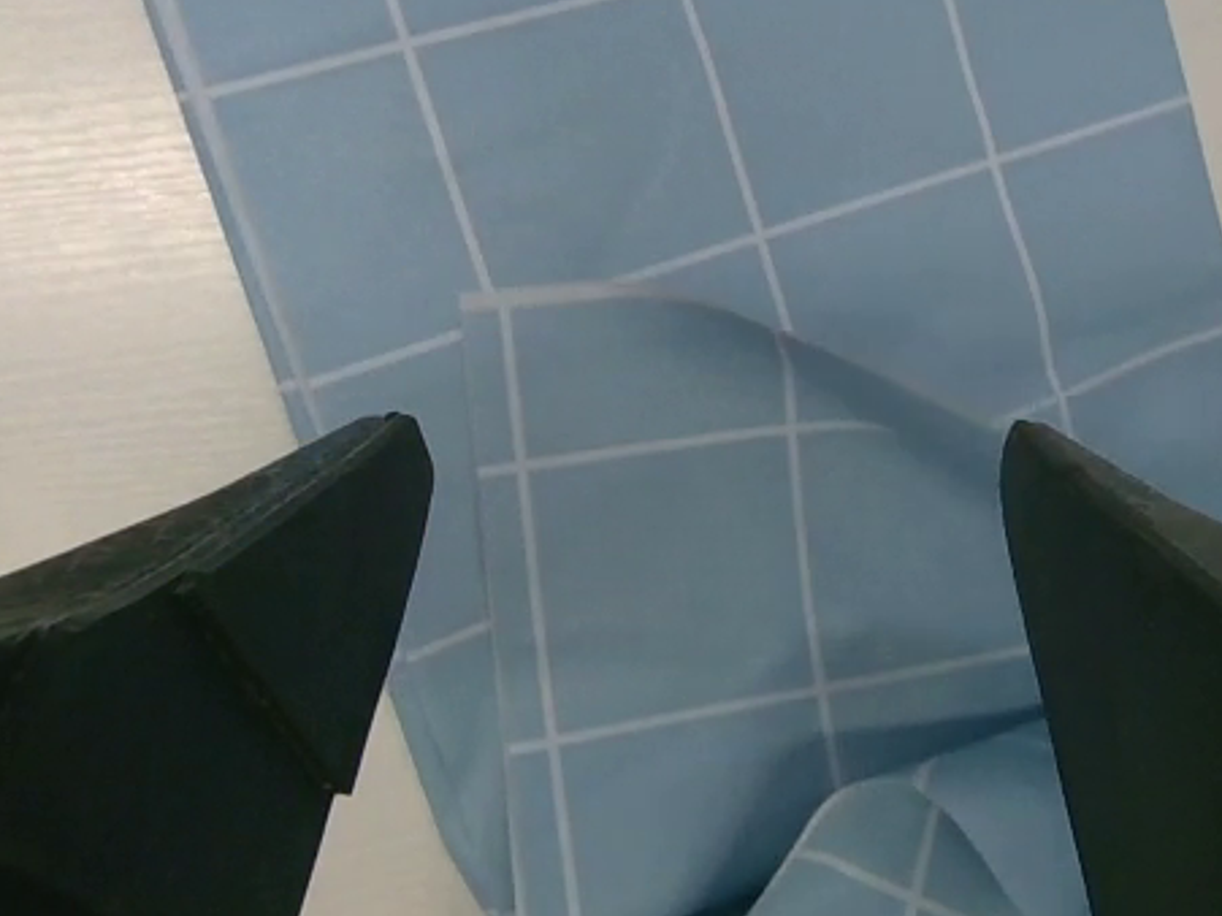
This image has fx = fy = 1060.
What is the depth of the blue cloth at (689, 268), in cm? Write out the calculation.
Physical span ≈ 30.6 cm
Edge pixels: (281, 380), (1193, 132)
Apparent span = sqrt((1193 - 281)^2 + (380 - 132)^2) = 945 px
Distance from the camera = focal length * physical span / apparent span = 1060 * 30.6 / 945 = 34.3 cm
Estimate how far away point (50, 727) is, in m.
0.07
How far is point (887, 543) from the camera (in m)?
0.34
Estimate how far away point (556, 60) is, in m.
0.31
